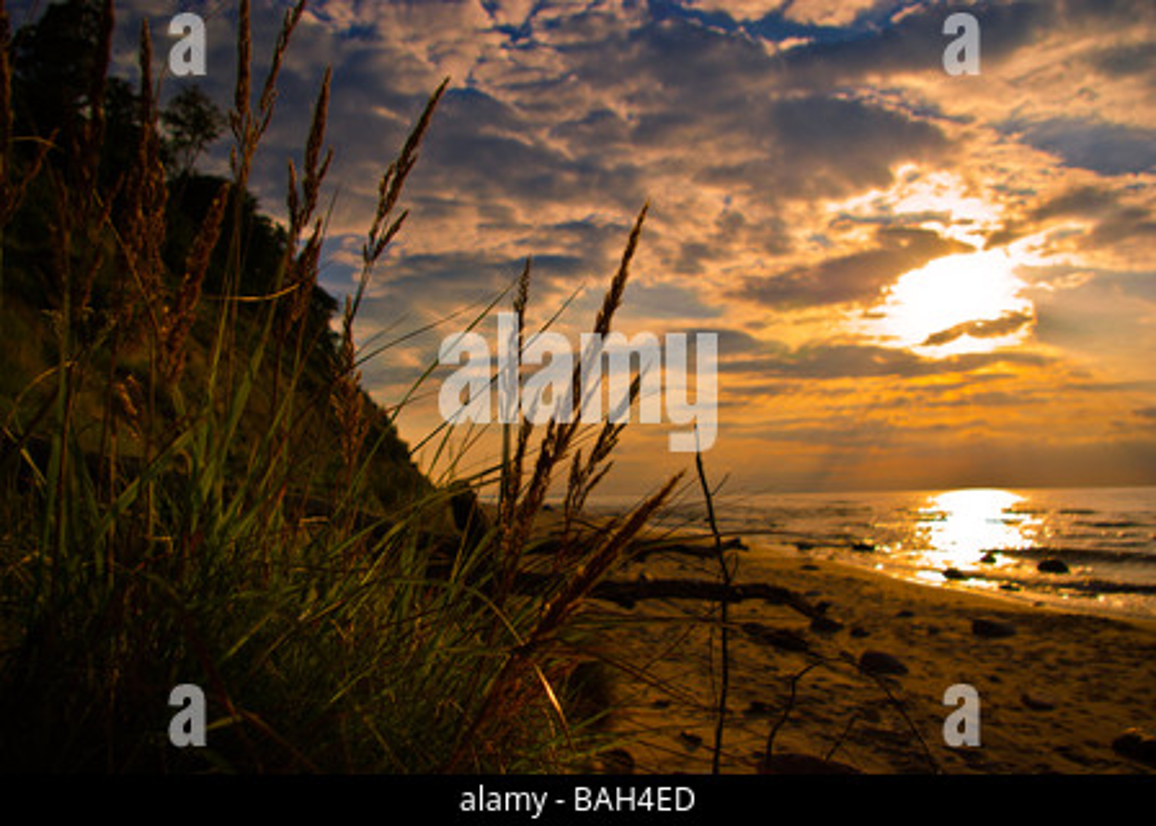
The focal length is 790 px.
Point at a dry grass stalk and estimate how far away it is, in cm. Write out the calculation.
Position in the image: (568, 429)
Opposite edges: (514, 548), (646, 207)
Span in the image = sqrt((646 - 514)**2 + (548 - 207)**2) = 366 px
Physical span ~ 41.5 cm
Depth = focal length * physical span / span in the image = 790 * 41.5 / 366 = 89.6 cm
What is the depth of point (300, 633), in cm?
99.5
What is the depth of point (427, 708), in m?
1.053
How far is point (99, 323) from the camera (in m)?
0.920
